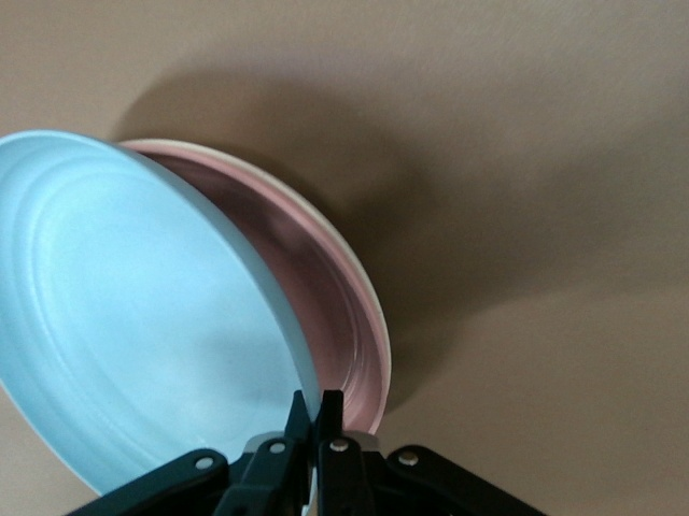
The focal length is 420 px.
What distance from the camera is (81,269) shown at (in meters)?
0.17

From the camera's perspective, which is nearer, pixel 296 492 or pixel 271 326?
pixel 296 492

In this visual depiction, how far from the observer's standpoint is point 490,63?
14.5 centimetres

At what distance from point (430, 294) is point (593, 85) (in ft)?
0.33

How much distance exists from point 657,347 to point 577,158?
0.09 metres

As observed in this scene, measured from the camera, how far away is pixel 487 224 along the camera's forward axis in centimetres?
17.0

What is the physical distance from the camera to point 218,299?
0.544ft

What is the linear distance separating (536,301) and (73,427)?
22.6 centimetres

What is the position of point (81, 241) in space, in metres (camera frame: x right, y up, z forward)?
(-0.109, 0.008, 0.169)

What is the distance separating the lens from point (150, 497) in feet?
0.31

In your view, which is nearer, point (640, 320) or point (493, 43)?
point (493, 43)

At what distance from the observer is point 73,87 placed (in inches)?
7.71

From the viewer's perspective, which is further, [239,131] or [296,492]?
[239,131]

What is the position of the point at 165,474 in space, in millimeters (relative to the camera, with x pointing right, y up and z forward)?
(-46, -54, 104)

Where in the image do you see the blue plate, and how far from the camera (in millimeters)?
(140, 333), 182 millimeters

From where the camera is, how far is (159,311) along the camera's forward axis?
0.17m

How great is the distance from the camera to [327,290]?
0.586 ft

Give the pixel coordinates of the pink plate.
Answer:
(345, 323)

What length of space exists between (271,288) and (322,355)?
0.07 metres
